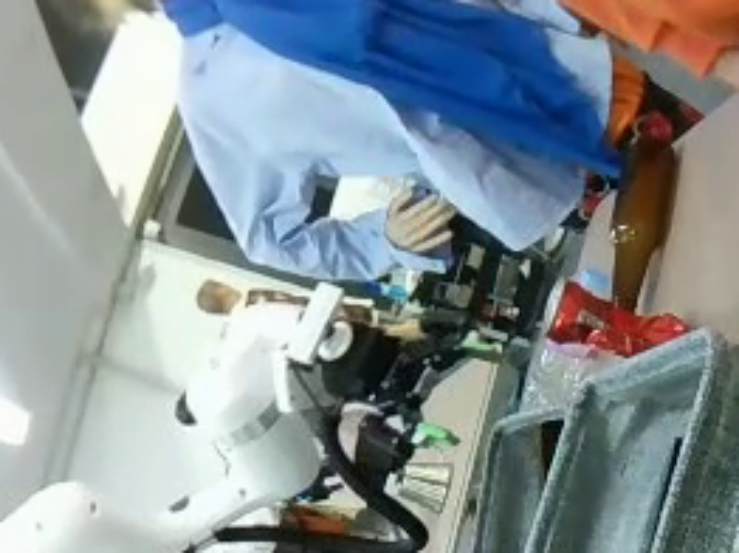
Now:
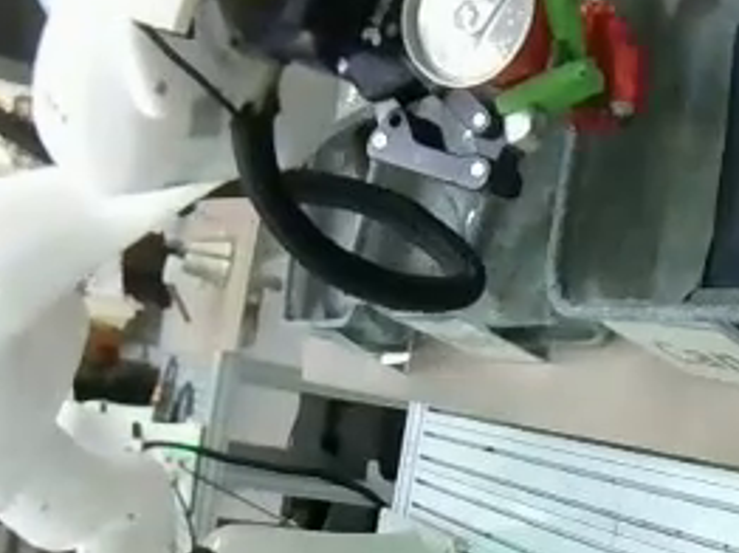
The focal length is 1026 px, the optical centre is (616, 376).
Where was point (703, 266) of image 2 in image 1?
out of view
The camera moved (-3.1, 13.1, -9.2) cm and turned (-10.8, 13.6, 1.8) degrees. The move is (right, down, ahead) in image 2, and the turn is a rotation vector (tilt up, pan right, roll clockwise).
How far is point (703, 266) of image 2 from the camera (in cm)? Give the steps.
Same point in image 1: out of view, so can't triangulate
Depth by eye: about 58.1 cm
